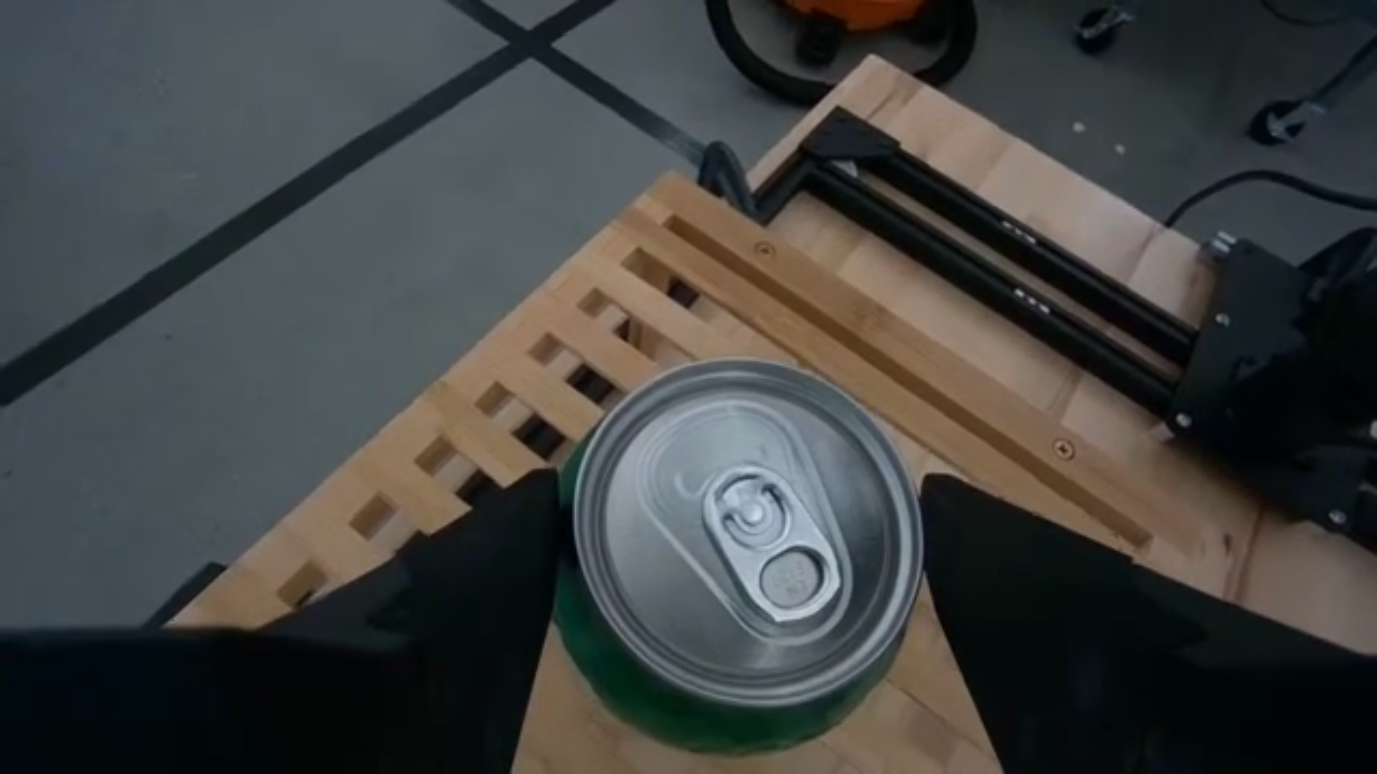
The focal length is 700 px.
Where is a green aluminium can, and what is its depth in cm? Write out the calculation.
Position in the image: (739, 581)
Edges: (578, 549), (919, 566)
Apparent size = √((919 - 578)² + (566 - 549)²) = 341 px
Actual size ≈ 5.1 cm
Distance from the camera = focal length × actual size / apparent size = 700 × 5.1 / 341 = 10.5 cm
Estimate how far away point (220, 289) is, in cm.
131.8
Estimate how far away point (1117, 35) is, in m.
2.29
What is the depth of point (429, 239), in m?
1.44
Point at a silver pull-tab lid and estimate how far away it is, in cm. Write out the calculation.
Position in the image: (771, 545)
Edges: (723, 471), (815, 614)
Apparent size = √((815 - 723)² + (614 - 471)²) = 170 px
Actual size ≈ 2.5 cm
Distance from the camera = focal length × actual size / apparent size = 700 × 2.5 / 170 = 10.3 cm
